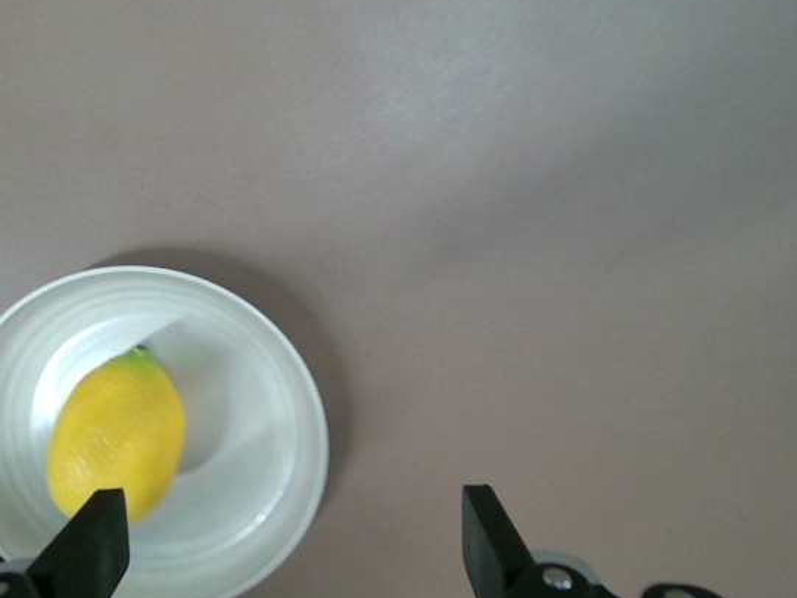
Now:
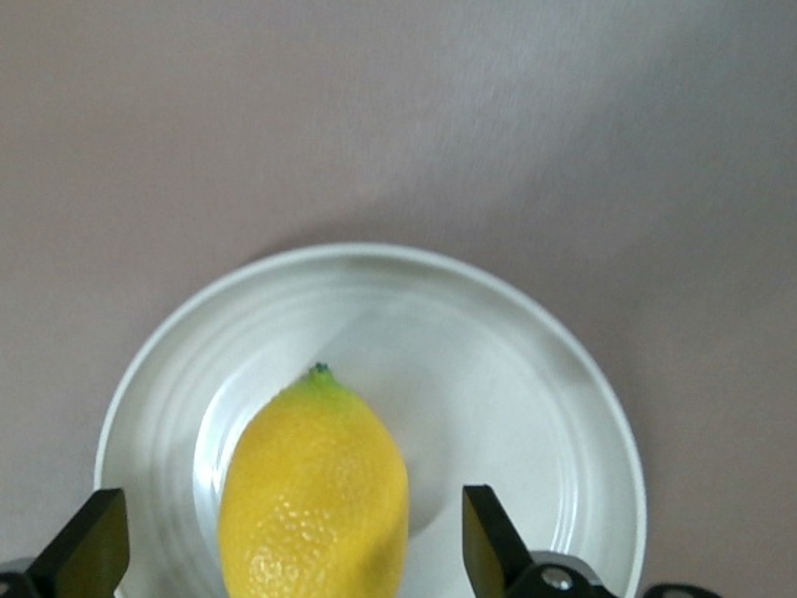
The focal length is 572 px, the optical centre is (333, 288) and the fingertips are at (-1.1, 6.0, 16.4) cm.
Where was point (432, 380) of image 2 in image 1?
[215, 369]
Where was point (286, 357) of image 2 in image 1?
[120, 331]
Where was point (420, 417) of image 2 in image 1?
[203, 391]
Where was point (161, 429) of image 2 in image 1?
[15, 363]
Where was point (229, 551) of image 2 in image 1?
[54, 458]
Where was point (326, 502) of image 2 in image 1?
[129, 437]
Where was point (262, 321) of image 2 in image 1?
[108, 303]
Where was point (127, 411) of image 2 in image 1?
out of view
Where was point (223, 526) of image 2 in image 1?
[53, 443]
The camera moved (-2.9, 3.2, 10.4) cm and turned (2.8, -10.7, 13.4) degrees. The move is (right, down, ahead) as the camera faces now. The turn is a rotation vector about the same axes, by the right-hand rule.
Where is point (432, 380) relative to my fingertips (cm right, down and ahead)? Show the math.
In image 1: (215, 369)
Lens distortion: small
Corrected for the turn = (215, 369) rotated by (-2.8, 10.7, -13.4) degrees = (347, 409)
Shift in x = 347 - 432 = -85 px
Pixels from centre = 347 - 333 = 14 px
Depth = (focal length * move right - pixels from centre * move ahead) / shift = (572 * (-2.9) - 14 * 10.4) / (-85) = (-1658.8 - 145.6) / (-85) = -1804.4 / (-85) = 21.2 cm
Right of the camera = (x - centre x) * depth / focal length = (432 - 333) * 21.2 / 572 = 3.7 cm
Down from the camera = (y - centre y) * depth / focal length = (380 - 288) * 21.2 / 572 = 3.4 cm
From the fingertips = (right, down, depth) - fingertips = (3.7, 3.4, 21.2) - (-1.1, 6.0, 16.4) = (4.8, -2.6, 4.8) cm
Is that point where the fingertips would close? no
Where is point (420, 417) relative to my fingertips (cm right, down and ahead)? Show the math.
In image 1: (203, 391)
Lens distortion: small
Corrected for the turn = (203, 391) rotated by (-2.8, 10.7, -13.4) degrees = (340, 432)
Shift in x = 340 - 420 = -80 px
Pixels from centre = 340 - 333 = 7 px
Depth = (focal length * move right - pixels from centre * move ahead) / shift = (572 * (-2.9) - 7 * 10.4) / (-80) = (-1658.8 - 72.8) / (-80) = -1731.6 / (-80) = 21.6 cm
Right of the camera = (x - centre x) * depth / focal length = (420 - 333) * 21.6 / 572 = 3.3 cm
Down from the camera = (y - centre y) * depth / focal length = (417 - 288) * 21.6 / 572 = 4.9 cm
From the fingertips = (right, down, depth) - fingertips = (3.3, 4.9, 21.6) - (-1.1, 6.0, 16.4) = (4.4, -1.1, 5.2) cm
Is that point where the fingertips would close? no
